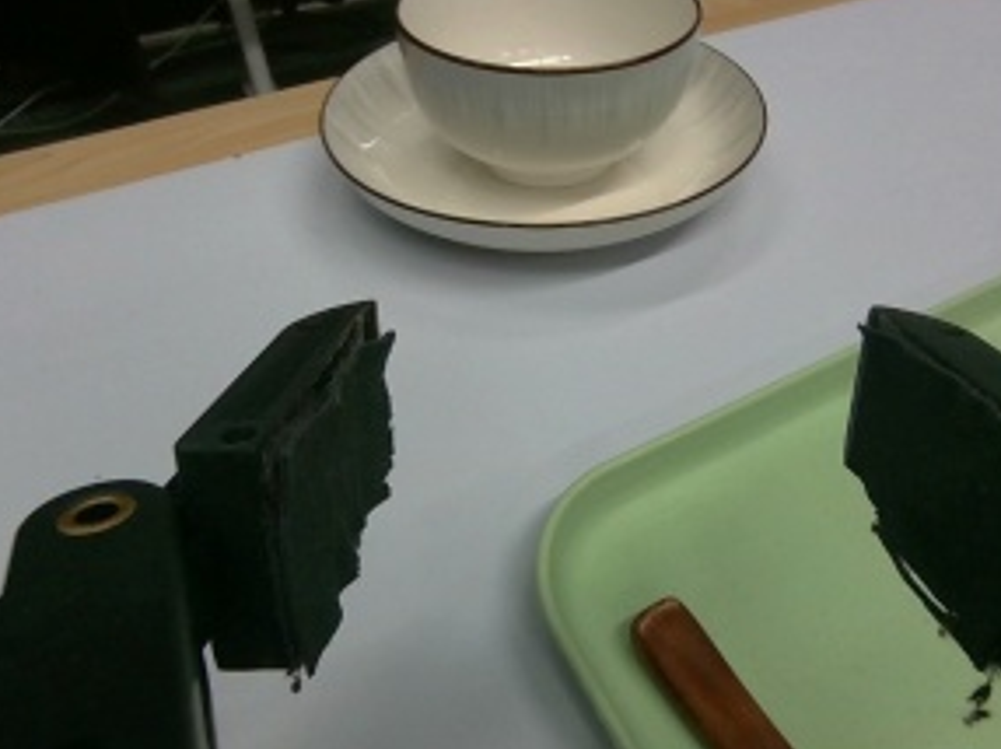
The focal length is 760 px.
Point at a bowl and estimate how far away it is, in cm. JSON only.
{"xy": [547, 36], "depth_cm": 32.3}
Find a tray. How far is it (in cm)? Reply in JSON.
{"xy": [715, 519], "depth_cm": 19.6}
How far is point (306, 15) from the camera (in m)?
1.959
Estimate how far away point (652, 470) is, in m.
0.202
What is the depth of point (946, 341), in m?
0.091
